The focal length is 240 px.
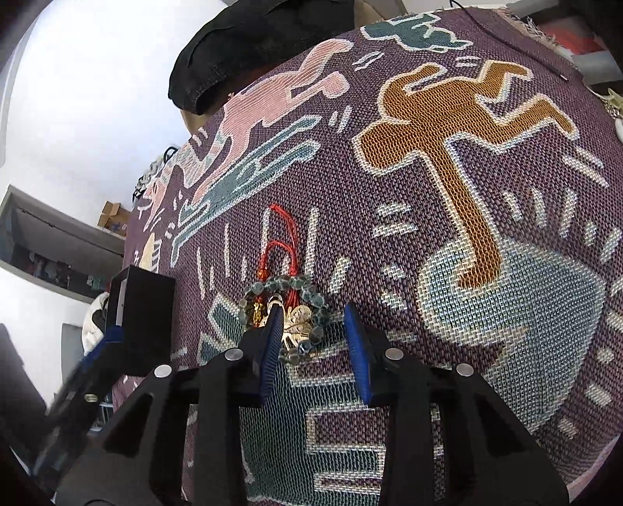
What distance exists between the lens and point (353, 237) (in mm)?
141

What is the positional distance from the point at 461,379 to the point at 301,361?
9.4 centimetres

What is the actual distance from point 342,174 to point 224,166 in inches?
6.62

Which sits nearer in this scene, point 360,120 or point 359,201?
point 359,201

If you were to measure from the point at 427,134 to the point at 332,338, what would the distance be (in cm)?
14.3

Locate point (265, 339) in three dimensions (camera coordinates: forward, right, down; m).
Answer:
(0.090, -0.019, 0.036)

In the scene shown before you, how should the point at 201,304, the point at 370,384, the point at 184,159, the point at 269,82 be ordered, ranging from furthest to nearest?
the point at 184,159 → the point at 269,82 → the point at 201,304 → the point at 370,384

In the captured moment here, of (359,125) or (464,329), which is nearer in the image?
(464,329)

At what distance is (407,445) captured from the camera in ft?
0.132

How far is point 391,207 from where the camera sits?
134mm

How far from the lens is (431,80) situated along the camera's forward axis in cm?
14.4

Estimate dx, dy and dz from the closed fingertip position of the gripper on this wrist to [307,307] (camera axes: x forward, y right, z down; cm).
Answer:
(0.9, -0.4, -0.2)

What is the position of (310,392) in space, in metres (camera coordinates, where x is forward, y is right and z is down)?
(0.121, -0.001, 0.083)

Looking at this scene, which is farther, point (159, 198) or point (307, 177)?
point (159, 198)

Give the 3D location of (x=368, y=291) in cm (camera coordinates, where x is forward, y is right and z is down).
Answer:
(12.6, 3.0, 2.3)

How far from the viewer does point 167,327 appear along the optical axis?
0.217m

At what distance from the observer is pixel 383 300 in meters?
0.119

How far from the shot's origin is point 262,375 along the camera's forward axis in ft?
0.241

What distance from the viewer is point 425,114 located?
13.9cm

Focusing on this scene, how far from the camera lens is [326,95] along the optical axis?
20.8 centimetres

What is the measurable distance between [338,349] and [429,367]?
60mm

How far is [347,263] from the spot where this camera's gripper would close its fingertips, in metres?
0.035

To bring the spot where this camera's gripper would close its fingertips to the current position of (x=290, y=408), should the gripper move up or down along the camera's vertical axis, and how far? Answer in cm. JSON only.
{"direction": "down", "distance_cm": 6.1}

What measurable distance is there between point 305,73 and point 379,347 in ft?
0.983

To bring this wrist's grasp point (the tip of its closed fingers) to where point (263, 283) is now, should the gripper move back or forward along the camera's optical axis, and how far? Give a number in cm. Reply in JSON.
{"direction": "forward", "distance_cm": 3.0}

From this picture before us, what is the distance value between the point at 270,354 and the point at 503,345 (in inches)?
4.15

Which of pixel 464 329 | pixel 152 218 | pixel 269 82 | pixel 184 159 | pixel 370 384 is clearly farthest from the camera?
pixel 152 218
